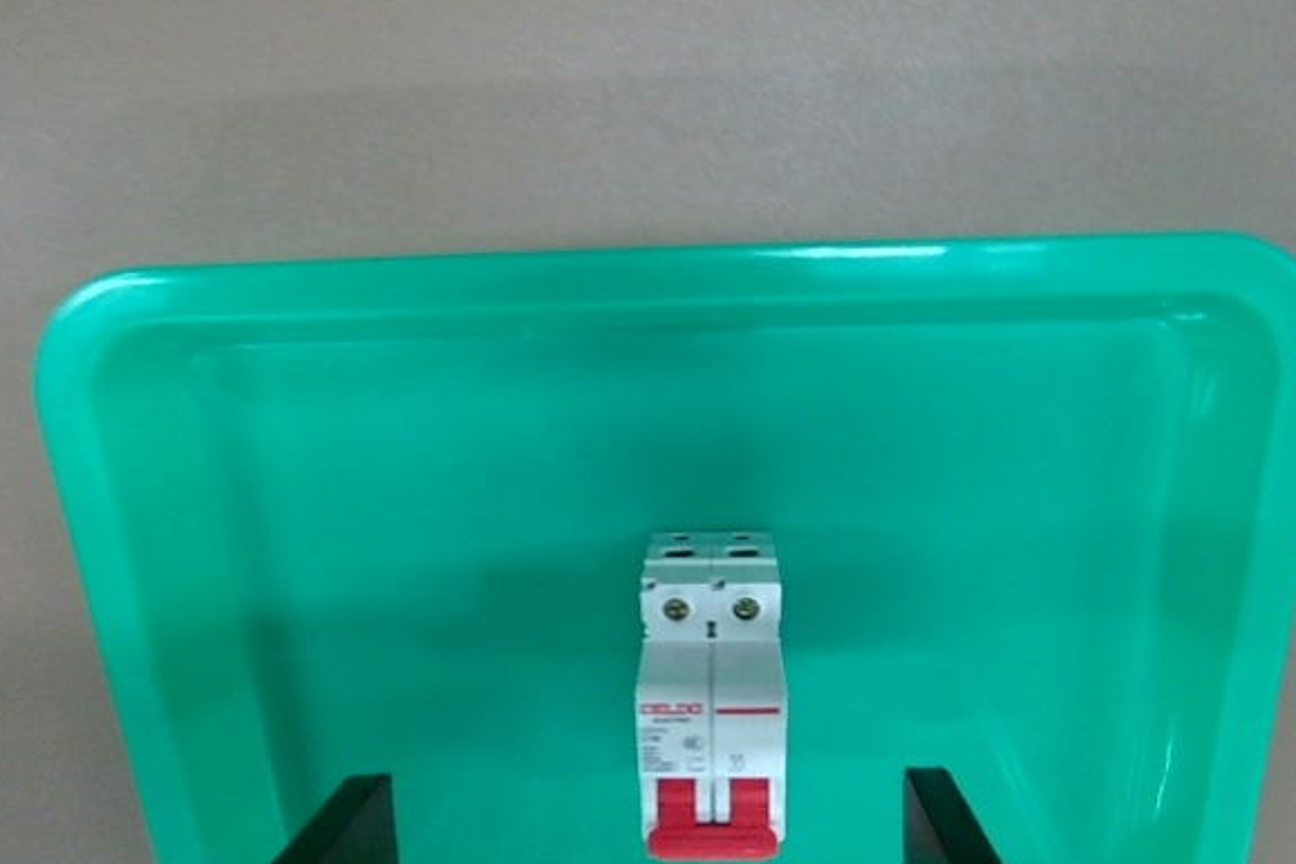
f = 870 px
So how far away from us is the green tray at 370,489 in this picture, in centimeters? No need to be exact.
The depth is 26cm.

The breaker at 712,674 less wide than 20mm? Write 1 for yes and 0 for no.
0

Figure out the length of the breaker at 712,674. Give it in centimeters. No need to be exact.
Approximately 9cm.

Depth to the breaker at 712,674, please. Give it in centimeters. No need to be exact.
I'd estimate 21cm.

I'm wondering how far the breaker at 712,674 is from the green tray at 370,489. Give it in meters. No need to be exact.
Best guess: 0.12m.

